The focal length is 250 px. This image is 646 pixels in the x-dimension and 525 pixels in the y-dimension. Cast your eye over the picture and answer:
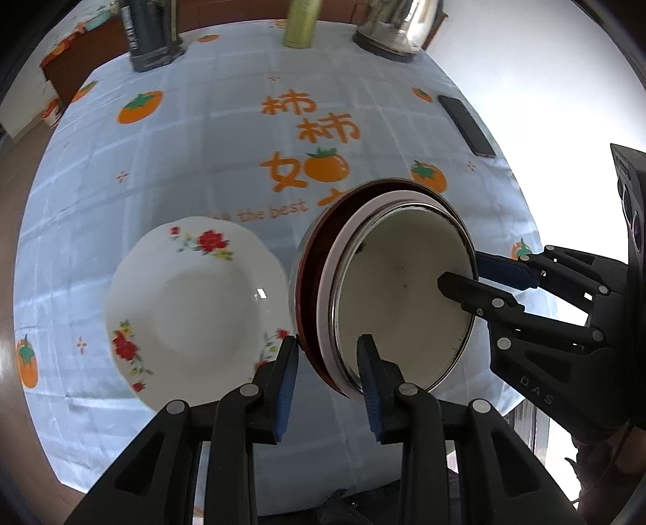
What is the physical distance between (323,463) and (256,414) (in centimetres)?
20.6

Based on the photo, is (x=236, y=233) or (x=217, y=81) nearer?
(x=236, y=233)

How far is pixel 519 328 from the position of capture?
92 mm

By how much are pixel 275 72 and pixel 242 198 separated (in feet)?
0.864

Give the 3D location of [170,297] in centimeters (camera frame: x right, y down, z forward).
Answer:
(-14.3, 1.8, 19.7)

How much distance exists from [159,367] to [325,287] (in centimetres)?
18.4

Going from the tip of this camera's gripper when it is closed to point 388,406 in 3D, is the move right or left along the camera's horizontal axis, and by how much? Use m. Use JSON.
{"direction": "right", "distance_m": 0.020}

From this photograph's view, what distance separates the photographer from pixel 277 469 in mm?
197

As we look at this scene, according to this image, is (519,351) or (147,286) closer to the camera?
(519,351)

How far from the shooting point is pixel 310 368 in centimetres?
22.8

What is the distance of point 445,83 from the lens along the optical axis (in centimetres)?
40.8

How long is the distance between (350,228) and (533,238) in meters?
0.456

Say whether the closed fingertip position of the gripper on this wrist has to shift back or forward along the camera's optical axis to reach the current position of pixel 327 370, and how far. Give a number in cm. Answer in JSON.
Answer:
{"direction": "back", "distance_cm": 2.5}

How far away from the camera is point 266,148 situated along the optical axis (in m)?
0.267

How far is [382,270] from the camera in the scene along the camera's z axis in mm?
162

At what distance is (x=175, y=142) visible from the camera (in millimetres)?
246

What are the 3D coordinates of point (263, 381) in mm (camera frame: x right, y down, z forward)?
(-23, 38, 85)

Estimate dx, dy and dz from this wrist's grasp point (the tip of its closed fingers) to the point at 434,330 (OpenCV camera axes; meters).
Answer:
(0.075, 0.001, 0.026)

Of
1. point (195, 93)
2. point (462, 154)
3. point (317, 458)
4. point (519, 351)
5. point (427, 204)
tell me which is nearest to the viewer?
point (519, 351)

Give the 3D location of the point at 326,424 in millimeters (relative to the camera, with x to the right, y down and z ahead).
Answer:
(0, 147, 218)

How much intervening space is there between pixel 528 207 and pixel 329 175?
41.4 cm

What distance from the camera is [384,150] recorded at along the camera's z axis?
0.301 m

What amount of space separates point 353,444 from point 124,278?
0.914 feet

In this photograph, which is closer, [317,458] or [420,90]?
[317,458]

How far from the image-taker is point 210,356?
0.653 ft

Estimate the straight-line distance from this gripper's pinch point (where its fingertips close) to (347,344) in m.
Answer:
0.019

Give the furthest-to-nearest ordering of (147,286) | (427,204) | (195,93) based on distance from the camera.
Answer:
(195,93) > (147,286) > (427,204)
